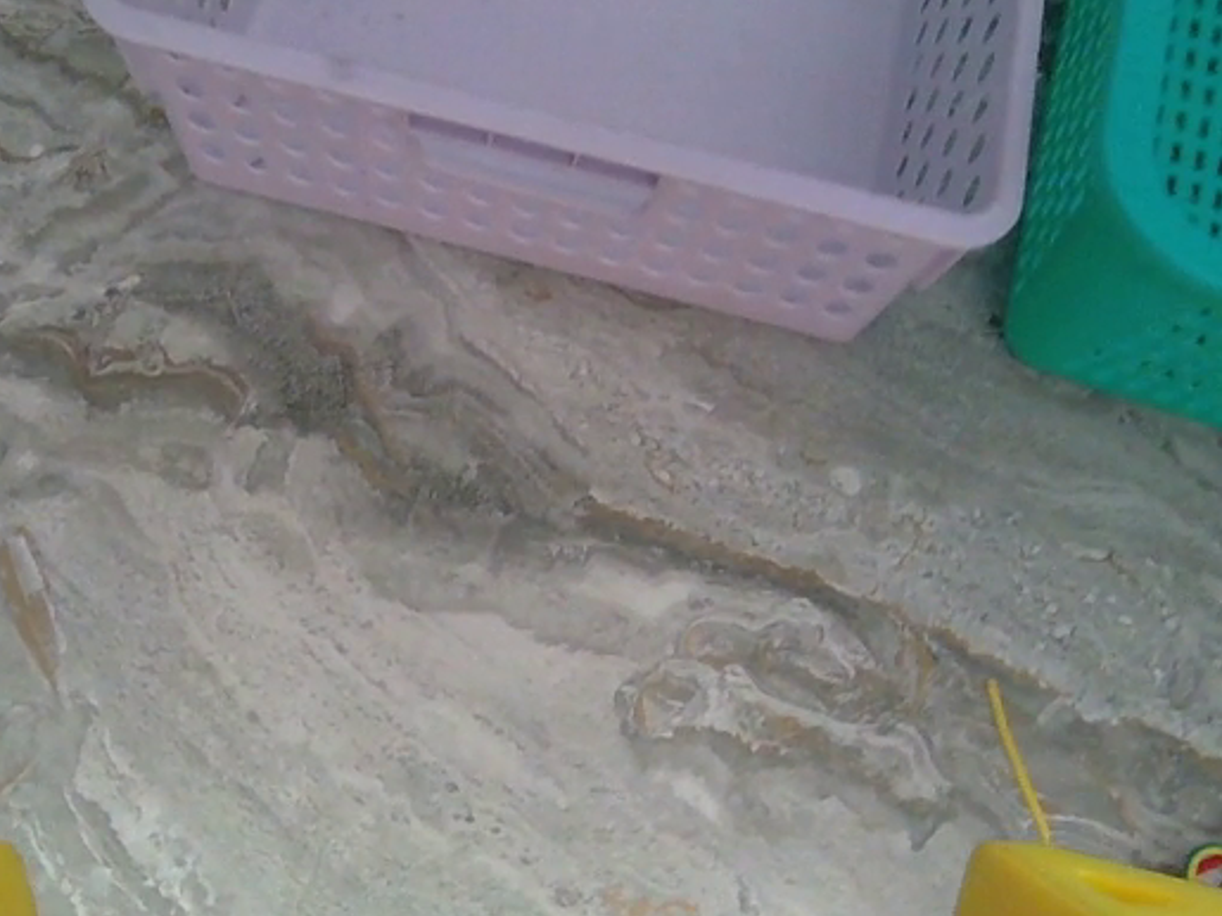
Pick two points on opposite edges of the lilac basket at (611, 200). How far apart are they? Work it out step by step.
Physical size ≈ 25.0 cm
Edges: (186, 157), (1026, 157)
Size in the image = 1026 - 186 = 840 px
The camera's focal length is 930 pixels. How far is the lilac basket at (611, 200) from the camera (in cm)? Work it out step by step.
Distance = focal length × physical size / size in the image = 930 × 25.0 / 840 = 27.7 cm
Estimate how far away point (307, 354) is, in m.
0.308
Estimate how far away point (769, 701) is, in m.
0.286
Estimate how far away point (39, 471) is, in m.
0.293
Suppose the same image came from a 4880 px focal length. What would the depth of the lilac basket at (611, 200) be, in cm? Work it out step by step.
Distance = focal length × physical size / size in the image = 4880 × 25.0 / 840 = 145.2 cm
